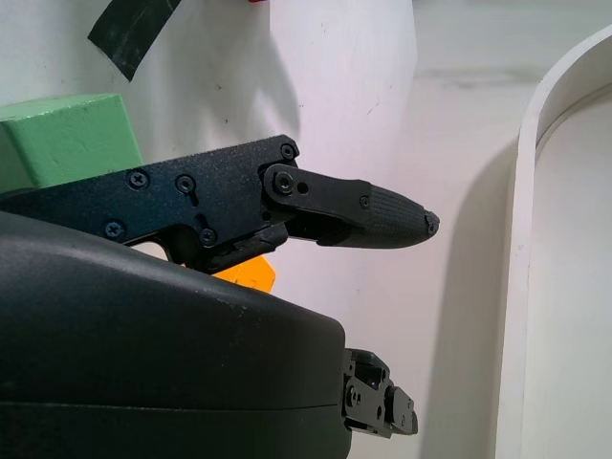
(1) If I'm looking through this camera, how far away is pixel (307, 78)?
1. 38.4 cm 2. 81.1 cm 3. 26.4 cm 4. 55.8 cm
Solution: 1
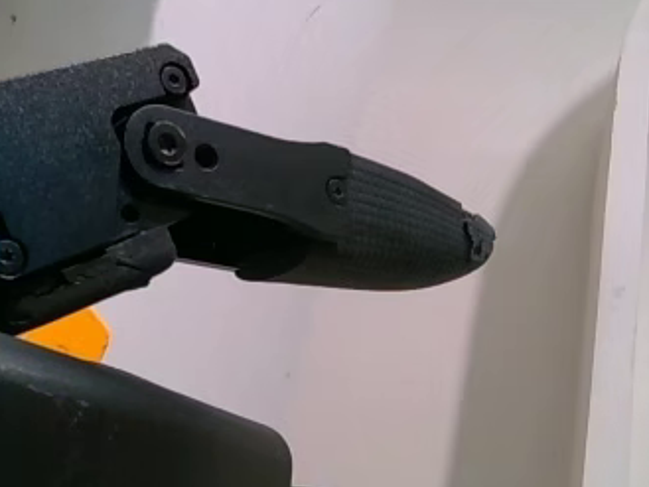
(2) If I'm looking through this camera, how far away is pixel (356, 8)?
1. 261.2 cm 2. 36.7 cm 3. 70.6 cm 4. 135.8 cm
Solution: 3
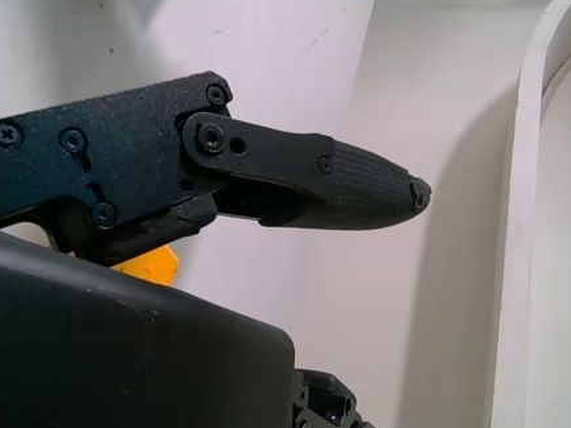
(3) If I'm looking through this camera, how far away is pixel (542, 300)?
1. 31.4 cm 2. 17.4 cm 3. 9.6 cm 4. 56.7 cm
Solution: 4
